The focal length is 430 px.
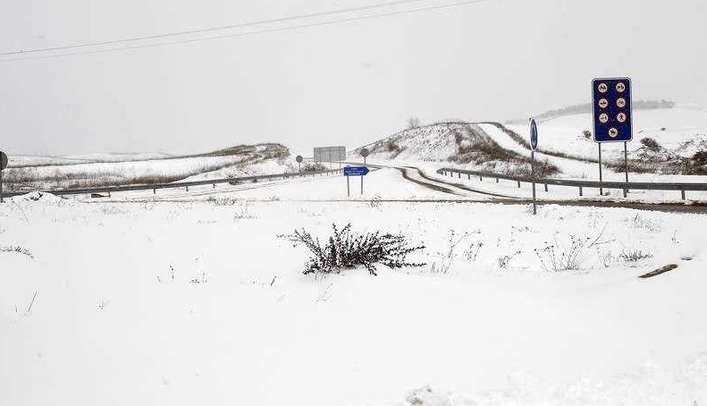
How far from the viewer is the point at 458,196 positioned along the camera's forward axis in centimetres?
2257

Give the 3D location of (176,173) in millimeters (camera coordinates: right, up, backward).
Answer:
(-22455, 3795, -53982)

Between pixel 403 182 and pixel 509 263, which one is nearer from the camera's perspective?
pixel 509 263

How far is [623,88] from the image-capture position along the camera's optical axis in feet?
65.3

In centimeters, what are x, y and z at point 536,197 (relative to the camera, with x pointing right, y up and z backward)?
(926, 29, -2151)

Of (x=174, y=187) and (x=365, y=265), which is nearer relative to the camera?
(x=365, y=265)

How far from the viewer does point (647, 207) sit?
14.5m

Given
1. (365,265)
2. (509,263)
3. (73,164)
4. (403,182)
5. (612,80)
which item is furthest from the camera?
(73,164)

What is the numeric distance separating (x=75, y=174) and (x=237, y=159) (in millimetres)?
20964

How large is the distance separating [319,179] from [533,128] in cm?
3165

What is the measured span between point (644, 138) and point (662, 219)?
161ft

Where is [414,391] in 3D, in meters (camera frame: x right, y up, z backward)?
(0.44, -1.37, -3.10)

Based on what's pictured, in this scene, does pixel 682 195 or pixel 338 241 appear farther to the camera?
pixel 682 195

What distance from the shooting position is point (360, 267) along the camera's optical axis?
596cm

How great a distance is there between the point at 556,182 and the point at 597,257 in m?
15.3

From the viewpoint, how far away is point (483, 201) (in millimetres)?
17730

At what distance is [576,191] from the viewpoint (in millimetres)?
24333

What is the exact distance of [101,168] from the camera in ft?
190

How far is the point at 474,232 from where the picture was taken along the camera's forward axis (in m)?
11.2

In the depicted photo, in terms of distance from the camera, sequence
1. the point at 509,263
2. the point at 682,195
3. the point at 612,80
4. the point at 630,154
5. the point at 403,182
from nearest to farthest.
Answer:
the point at 509,263
the point at 682,195
the point at 612,80
the point at 403,182
the point at 630,154

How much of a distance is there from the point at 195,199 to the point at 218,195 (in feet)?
19.7

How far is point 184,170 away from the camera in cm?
5626

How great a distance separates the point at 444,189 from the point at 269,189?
1346 cm
